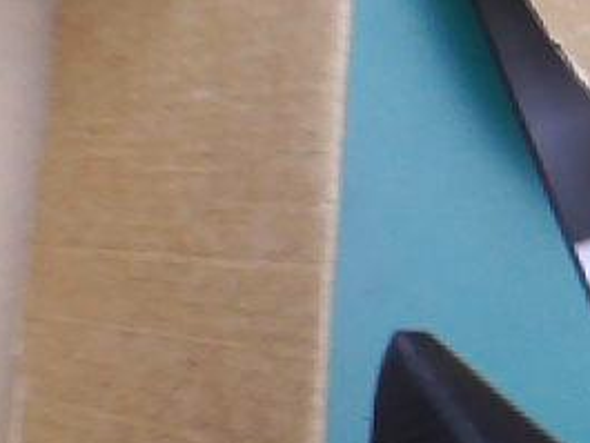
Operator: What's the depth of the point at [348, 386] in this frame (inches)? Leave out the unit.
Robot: 12.8
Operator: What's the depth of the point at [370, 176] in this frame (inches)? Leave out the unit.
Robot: 13.2
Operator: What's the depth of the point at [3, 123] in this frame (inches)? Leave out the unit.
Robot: 11.7
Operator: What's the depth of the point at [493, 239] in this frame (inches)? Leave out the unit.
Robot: 13.3
